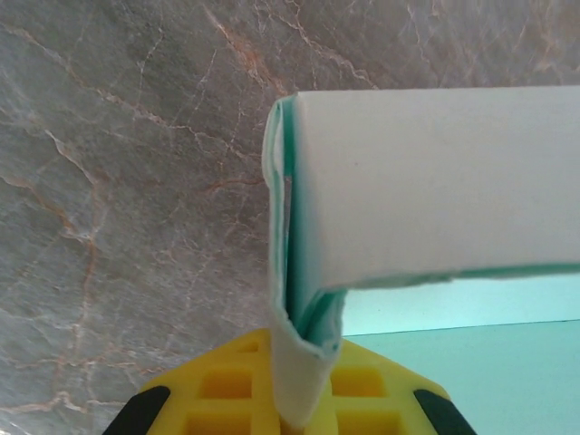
- Is the spot at (185, 14) less than 6.7 cm from the camera? (Y/N)
= N
- Is the spot at (267, 190) less than 9.9 cm from the camera? (Y/N)
= N
- Is the spot at (102, 281) less than 9 cm from the camera? (Y/N)
= N
